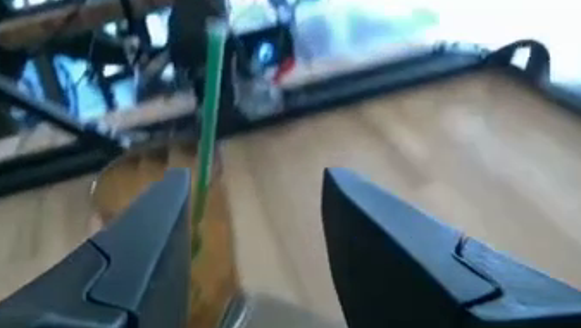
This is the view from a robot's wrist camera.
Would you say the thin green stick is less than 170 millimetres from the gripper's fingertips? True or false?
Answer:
false
